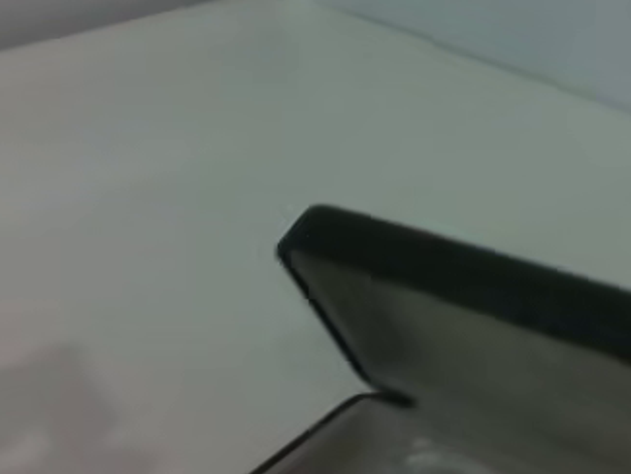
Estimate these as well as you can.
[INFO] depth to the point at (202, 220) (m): 0.495
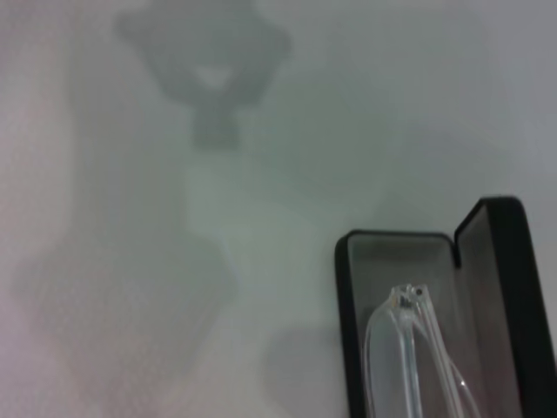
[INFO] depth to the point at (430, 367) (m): 0.267
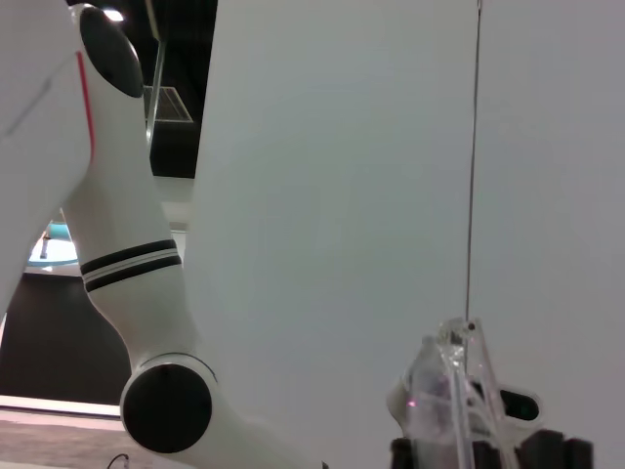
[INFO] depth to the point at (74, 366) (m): 4.428
